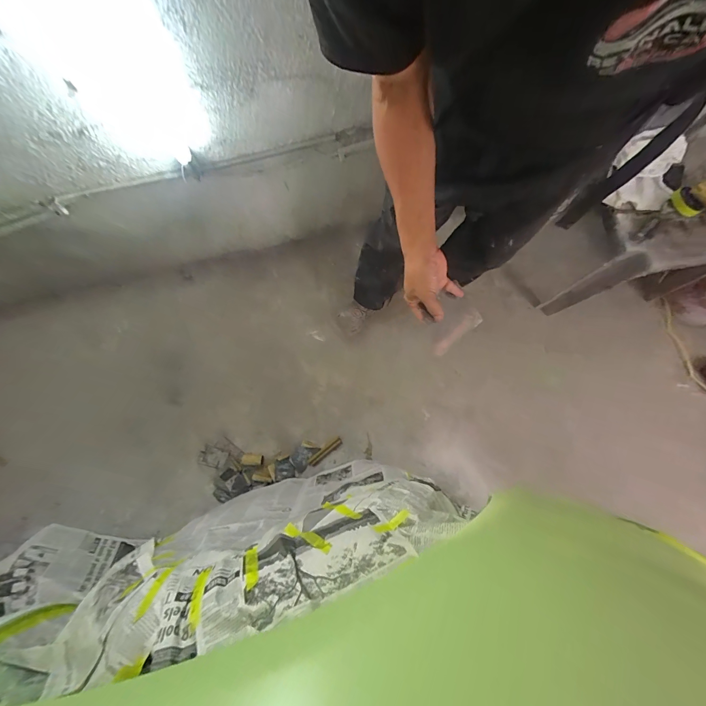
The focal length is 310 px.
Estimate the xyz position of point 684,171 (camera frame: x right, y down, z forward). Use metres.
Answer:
(0.906, -0.498, 0.857)

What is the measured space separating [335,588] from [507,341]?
1.136 m

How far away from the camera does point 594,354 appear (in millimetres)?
1267

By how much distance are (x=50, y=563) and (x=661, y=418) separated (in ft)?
6.742

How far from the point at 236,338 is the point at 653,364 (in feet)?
5.451

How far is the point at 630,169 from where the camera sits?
0.415 m

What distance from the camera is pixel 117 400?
3.391ft

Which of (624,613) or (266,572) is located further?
(266,572)

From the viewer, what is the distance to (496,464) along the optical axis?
44.53 inches

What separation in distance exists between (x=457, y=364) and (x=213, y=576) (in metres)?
1.042

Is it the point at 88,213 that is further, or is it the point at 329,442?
the point at 329,442

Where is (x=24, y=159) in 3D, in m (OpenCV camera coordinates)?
(-0.652, -0.383, 0.621)

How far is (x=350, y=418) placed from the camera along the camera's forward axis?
1.184 metres

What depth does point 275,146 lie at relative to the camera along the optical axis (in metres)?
0.789

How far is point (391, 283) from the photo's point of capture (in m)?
1.093

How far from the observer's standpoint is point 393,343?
1.265 metres

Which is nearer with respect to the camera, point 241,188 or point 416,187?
point 416,187

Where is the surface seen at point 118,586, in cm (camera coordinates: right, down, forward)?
(-39.9, 39.7, 53.2)

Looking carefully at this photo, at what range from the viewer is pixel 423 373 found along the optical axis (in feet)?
4.064

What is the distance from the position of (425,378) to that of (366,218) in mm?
647

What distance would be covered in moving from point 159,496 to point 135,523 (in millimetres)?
99

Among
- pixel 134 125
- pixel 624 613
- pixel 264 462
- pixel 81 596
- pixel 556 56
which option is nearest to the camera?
pixel 624 613

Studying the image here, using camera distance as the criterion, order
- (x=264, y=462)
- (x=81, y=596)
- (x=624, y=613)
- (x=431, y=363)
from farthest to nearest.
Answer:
(x=431, y=363) → (x=264, y=462) → (x=81, y=596) → (x=624, y=613)
